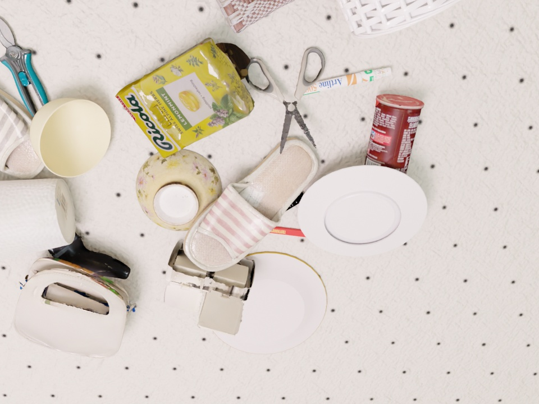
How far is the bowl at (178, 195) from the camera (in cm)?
82.9
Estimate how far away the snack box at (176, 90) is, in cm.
74.0
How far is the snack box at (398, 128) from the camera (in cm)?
80.1
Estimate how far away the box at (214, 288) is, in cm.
84.0
